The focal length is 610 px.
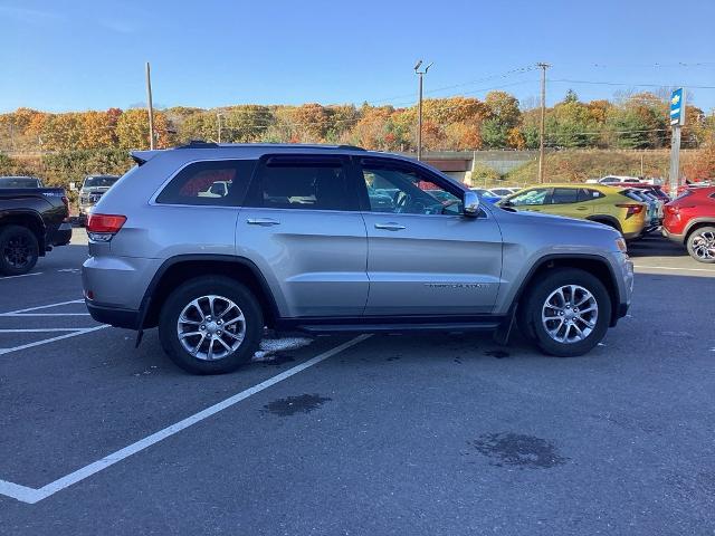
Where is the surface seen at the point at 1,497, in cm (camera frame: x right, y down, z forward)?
(-187, 121, 320)

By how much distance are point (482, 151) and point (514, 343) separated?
248 feet

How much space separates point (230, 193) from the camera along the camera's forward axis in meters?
5.11

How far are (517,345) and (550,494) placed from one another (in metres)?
2.99

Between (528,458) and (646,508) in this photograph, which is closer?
(646,508)

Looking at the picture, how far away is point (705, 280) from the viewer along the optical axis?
1031 centimetres

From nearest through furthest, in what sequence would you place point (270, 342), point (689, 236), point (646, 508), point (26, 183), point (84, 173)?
point (646, 508), point (270, 342), point (689, 236), point (26, 183), point (84, 173)

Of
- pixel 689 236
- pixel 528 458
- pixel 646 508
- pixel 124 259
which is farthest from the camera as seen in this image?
pixel 689 236

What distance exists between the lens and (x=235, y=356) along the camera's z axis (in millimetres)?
5148

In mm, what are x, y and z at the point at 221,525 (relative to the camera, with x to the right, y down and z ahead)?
(-656, 1245, 2941)

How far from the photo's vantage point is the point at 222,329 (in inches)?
201

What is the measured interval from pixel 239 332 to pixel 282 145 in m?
1.67

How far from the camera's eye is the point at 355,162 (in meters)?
5.35

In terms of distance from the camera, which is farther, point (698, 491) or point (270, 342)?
point (270, 342)

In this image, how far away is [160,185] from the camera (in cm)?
504

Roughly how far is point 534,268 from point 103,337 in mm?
4511

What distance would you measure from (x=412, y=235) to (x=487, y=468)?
224 cm

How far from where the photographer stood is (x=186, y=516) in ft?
9.91

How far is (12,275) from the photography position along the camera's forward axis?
11258 mm

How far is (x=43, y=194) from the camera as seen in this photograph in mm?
11391

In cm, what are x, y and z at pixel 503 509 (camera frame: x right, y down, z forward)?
(73, 122, 307)

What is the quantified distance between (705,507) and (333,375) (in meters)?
2.89

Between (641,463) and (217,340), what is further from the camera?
(217,340)
